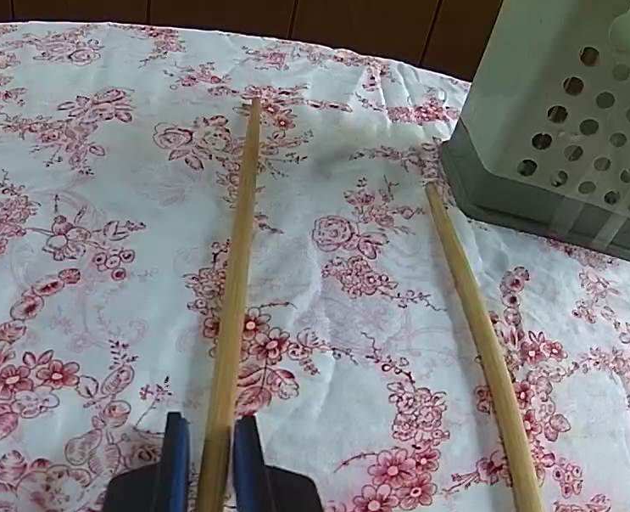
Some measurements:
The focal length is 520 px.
the spot at pixel (252, 137) camera distance = 8.7 inches
depth at the spot at pixel (170, 91) = 9.3 inches
the spot at pixel (522, 265) range from camera = 8.2 inches
measured depth of the spot at pixel (248, 103) = 9.5 inches
depth to the spot at pixel (320, 14) = 49.6 inches
nearer the camera, the spot at pixel (532, 492) or the spot at pixel (256, 143) = The spot at pixel (532, 492)
